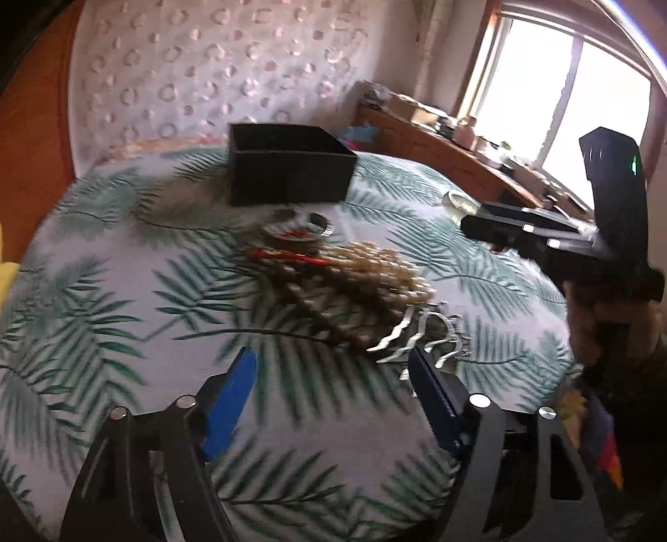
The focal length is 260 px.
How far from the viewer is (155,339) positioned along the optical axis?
0.124 metres

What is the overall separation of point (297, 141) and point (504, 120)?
1.917 m

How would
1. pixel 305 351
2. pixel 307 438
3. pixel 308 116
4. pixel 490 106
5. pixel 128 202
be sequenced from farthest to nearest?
1. pixel 308 116
2. pixel 490 106
3. pixel 128 202
4. pixel 305 351
5. pixel 307 438

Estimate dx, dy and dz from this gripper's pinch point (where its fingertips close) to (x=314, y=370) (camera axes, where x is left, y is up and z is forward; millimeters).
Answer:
(10, -14, 9)

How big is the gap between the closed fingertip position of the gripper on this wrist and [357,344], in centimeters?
2.3

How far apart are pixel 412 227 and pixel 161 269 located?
0.252 m

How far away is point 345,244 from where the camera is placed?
0.225 m

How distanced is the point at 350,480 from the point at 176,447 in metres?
0.089

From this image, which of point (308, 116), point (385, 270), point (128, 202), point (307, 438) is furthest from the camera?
point (308, 116)

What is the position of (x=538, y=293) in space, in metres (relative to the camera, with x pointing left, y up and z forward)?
(-0.276, -0.013, 0.264)

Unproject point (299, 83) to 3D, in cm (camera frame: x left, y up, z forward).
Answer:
(26.8, 158.6, 156.5)

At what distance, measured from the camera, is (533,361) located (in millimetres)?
180

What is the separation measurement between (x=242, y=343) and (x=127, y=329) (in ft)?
0.259

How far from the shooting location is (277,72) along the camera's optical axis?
143.8 cm

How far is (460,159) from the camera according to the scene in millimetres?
1224

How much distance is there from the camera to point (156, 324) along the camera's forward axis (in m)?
0.130

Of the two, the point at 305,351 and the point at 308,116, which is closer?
the point at 305,351

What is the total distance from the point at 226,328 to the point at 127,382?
0.236ft

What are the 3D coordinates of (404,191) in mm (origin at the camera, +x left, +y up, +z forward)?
(-106, 136, 351)

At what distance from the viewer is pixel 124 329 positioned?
0.392 feet

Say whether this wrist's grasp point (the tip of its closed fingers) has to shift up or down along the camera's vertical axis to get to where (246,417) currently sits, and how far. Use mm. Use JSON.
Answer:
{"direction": "down", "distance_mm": 33}

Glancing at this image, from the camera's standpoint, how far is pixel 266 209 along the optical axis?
23.8 cm

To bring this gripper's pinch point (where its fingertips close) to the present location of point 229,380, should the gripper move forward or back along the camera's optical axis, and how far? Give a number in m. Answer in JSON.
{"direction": "back", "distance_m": 0.048}

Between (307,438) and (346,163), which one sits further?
(346,163)

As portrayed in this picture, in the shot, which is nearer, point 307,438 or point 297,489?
point 297,489

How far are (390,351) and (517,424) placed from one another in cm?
10.2

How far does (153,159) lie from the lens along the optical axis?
0.281m
